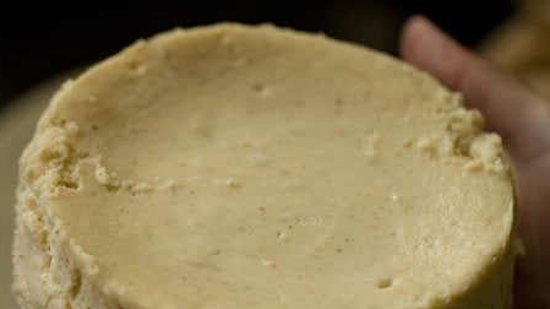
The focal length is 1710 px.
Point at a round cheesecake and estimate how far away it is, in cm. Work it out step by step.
Pixel: (263, 253)
Endpoints: (17, 205), (510, 297)
Apparent size = √((510 − 17)² + (297 − 205)²) = 502 px
Actual size ≈ 15.5 cm
Distance from the camera = focal length × actual size / apparent size = 1710 × 15.5 / 502 = 52.8 cm
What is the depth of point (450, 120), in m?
0.568
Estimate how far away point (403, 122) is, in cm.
56.7
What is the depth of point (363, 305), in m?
0.506
